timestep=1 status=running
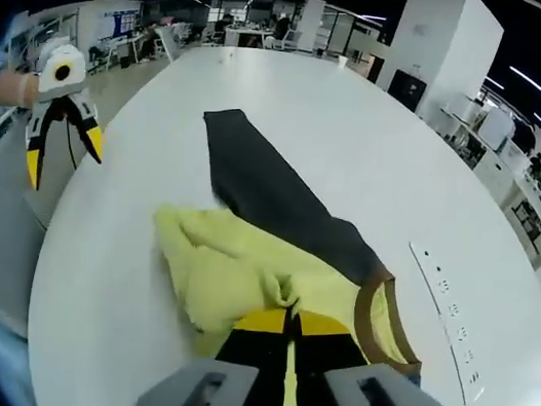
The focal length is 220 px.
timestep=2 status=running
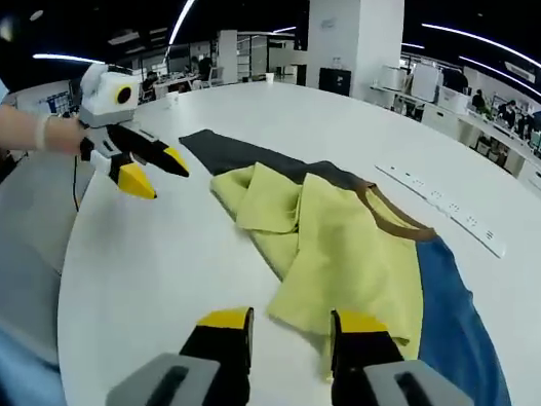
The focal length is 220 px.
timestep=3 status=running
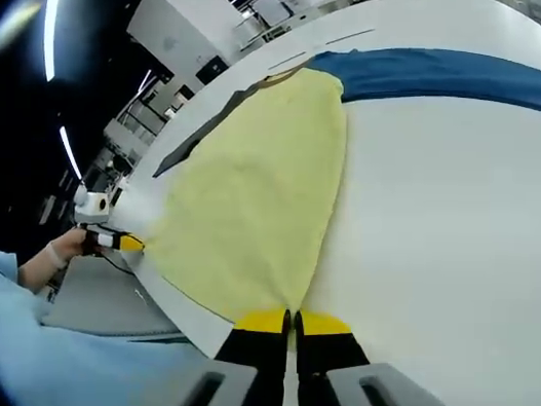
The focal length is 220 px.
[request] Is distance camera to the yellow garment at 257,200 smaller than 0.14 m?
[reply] no
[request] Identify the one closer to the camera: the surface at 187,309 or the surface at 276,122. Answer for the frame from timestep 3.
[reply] the surface at 187,309
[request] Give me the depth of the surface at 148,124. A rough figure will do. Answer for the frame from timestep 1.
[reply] 0.38 m
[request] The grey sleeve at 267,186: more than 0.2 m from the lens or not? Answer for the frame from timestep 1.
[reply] yes
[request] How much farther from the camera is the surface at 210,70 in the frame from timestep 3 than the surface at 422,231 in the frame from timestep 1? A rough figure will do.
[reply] 1.98 m
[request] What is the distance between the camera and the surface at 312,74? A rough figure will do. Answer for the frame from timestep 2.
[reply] 2.67 m
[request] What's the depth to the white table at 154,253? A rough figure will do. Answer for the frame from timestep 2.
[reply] 0.22 m
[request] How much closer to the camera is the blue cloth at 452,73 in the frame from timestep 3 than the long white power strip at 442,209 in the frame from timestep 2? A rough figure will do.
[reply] 0.14 m
